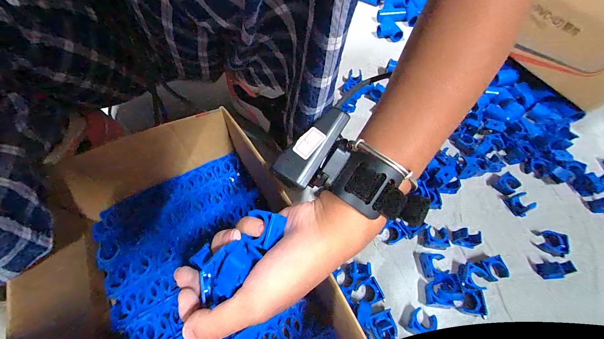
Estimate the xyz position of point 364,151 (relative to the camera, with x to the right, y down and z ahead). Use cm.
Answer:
(4.3, -1.3, 17.7)

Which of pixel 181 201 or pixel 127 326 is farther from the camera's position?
pixel 181 201

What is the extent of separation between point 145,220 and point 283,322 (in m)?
0.205

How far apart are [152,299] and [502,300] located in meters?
0.394

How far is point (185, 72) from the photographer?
343 mm

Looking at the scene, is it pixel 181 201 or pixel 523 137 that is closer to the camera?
pixel 181 201

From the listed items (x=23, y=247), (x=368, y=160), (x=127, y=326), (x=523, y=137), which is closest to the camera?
(x=368, y=160)

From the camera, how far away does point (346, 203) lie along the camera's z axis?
0.174m

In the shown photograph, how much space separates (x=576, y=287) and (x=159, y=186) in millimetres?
543

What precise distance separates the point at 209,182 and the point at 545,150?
1.641 feet

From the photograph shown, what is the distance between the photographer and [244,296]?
157 mm

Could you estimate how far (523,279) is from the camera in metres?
0.311

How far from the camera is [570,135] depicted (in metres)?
0.398

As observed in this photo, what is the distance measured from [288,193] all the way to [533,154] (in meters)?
0.400

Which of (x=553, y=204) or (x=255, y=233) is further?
(x=553, y=204)

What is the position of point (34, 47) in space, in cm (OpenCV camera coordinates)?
(-19.9, -9.1, 19.3)

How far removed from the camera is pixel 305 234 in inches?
6.89

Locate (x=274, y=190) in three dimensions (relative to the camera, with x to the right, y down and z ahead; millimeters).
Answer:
(-36, 27, 338)

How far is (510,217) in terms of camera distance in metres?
0.360

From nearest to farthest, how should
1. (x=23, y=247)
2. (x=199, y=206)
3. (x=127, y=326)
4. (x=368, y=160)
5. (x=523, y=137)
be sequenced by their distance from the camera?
1. (x=368, y=160)
2. (x=23, y=247)
3. (x=127, y=326)
4. (x=199, y=206)
5. (x=523, y=137)

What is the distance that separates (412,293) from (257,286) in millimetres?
231

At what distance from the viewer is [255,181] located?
34.6 cm

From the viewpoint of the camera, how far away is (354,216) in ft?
0.557
